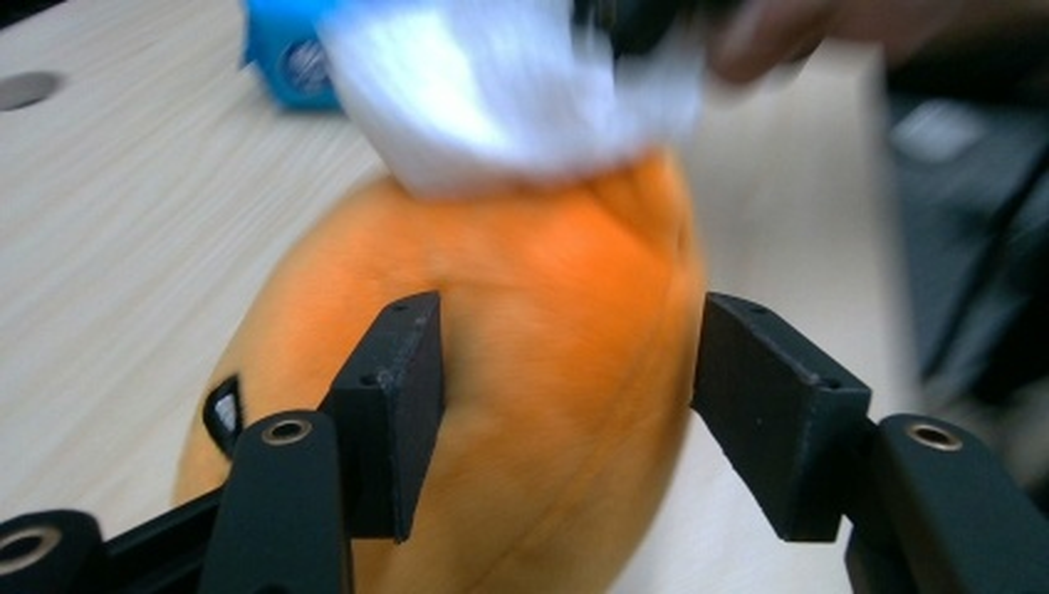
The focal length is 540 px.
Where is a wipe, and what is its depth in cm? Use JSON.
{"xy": [491, 97], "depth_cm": 11.7}
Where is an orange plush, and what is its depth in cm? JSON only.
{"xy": [552, 464], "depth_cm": 8.4}
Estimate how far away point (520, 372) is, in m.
0.09
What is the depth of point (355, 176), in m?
0.29
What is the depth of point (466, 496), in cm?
8.5
